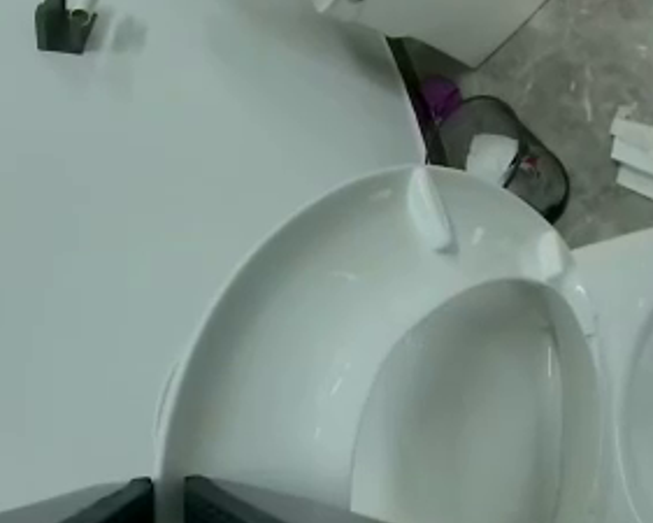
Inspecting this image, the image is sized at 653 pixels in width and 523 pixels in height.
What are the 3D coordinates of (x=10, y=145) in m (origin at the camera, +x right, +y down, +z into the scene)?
(-0.537, -0.246, 0.455)

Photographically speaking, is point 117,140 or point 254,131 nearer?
point 117,140

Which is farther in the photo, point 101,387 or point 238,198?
point 238,198

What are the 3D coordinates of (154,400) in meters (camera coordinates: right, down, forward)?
(-0.247, 0.211, 0.455)

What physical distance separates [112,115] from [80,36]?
0.746 feet

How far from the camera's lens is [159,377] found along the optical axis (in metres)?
0.471

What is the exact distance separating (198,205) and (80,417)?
1.402 ft

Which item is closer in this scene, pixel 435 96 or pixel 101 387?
pixel 101 387

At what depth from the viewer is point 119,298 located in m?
0.479

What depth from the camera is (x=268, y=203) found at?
2.347ft

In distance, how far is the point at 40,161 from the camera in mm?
479

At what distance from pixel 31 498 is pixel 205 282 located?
450 millimetres

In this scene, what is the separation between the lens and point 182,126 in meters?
0.674

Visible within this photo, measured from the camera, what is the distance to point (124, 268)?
0.501m

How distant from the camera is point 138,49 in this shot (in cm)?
69.8

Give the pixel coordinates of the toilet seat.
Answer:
(263,366)

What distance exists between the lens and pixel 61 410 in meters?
0.368

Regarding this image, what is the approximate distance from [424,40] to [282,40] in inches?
15.36
